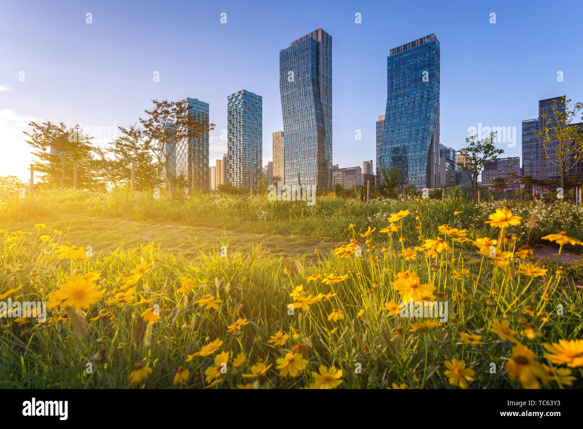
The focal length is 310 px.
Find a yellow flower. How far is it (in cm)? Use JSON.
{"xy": [76, 293], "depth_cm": 30.5}
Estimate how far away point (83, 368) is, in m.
0.31
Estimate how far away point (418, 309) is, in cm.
32.7
